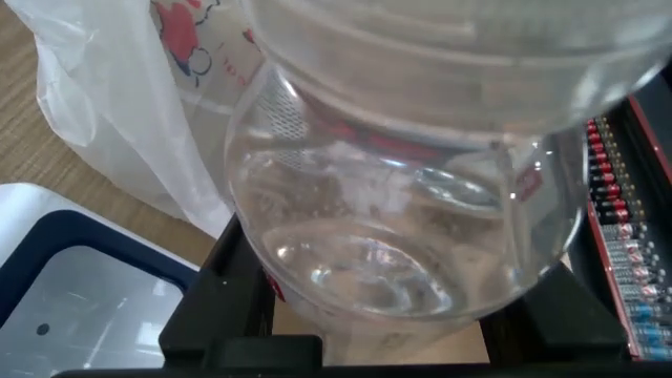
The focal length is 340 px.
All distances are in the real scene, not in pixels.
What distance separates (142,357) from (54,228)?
67 mm

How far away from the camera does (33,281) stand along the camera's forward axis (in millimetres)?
123

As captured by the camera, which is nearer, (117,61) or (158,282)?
(117,61)

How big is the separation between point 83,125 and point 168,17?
0.14m

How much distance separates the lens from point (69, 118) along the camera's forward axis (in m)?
0.17

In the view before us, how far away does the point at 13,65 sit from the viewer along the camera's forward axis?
179mm

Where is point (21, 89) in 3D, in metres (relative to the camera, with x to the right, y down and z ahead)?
(-0.168, -0.051, 0.180)

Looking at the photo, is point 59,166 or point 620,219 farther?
point 620,219

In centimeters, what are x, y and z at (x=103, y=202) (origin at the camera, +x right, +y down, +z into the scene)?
(-14.0, 1.0, 20.3)

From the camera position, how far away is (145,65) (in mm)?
124

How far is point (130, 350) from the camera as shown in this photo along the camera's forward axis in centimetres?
14.6

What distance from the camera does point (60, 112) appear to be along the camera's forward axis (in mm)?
172

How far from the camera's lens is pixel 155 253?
0.529 ft

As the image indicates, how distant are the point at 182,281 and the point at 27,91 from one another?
5.29 inches

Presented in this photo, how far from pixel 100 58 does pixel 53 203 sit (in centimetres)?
6.3

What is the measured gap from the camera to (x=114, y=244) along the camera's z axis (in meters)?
0.15

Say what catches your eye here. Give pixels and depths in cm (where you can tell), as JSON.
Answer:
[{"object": "scanner", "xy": [95, 282], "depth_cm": 13.9}, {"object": "bottle", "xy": [410, 211]}]
